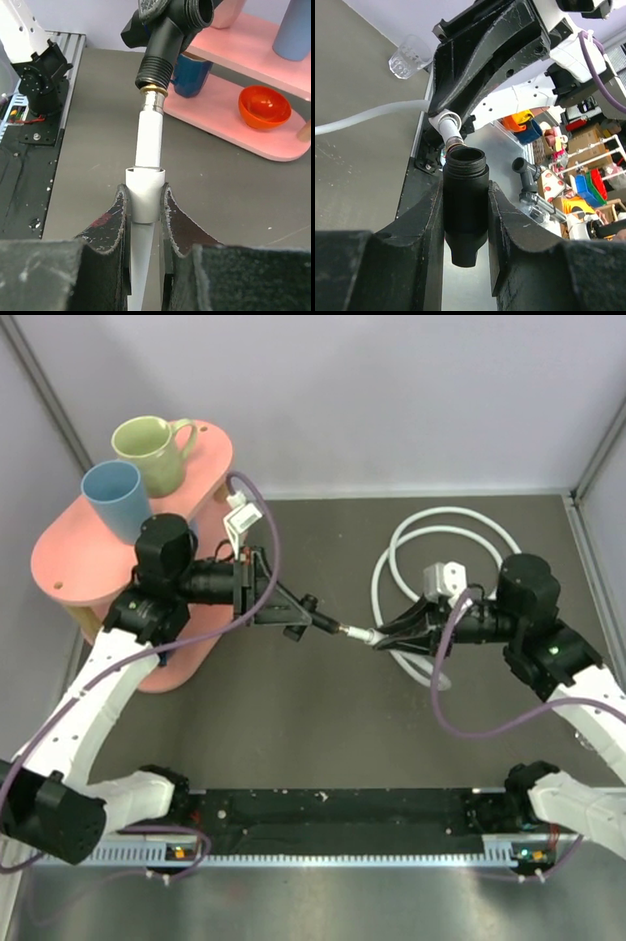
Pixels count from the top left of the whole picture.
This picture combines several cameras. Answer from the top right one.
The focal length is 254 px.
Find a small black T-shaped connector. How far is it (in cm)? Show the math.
Location: (525, 175)
Edge pixels: (526, 160), (526, 192)
Span in pixels = 192 - 160 = 32 px
True span ~ 11.0 cm
Distance = focal length * true span / span in pixels = 254 * 11.0 / 32 = 87.3 cm
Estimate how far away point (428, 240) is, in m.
0.075
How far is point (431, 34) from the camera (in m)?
0.742
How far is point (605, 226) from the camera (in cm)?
98.3
